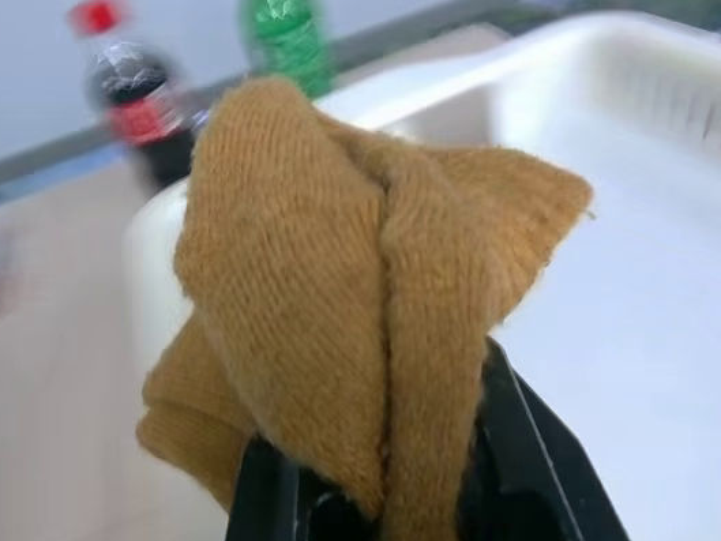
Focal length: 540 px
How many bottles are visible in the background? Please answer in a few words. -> Two bottles
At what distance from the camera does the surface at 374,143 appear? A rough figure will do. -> 0.09 m
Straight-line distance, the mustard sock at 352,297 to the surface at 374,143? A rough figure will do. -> 0.04 m
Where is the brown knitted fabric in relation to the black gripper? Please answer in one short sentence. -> The brown knitted fabric is held between the jaws of the black gripper.
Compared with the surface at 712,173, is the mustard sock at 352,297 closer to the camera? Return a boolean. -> True
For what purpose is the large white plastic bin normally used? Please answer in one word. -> Storage
